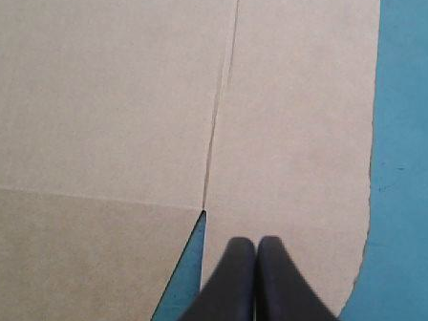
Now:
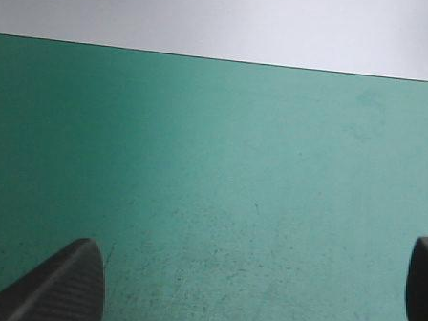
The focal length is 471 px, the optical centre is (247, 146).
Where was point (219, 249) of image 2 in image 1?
out of view
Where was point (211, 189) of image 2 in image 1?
out of view
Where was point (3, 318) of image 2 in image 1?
on the gripper
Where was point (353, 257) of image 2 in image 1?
out of view
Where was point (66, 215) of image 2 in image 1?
out of view
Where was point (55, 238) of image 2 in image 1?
out of view
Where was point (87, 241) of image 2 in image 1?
on the gripper
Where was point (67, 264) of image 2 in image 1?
on the gripper
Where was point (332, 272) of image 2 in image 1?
out of view
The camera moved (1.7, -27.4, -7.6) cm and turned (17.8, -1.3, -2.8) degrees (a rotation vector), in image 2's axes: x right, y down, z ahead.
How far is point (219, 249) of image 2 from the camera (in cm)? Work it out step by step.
Same point in image 1: out of view, so can't triangulate
Depth ≈ 51.3 cm
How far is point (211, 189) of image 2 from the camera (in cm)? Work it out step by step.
Same point in image 1: out of view, so can't triangulate
Depth ≈ 55.1 cm
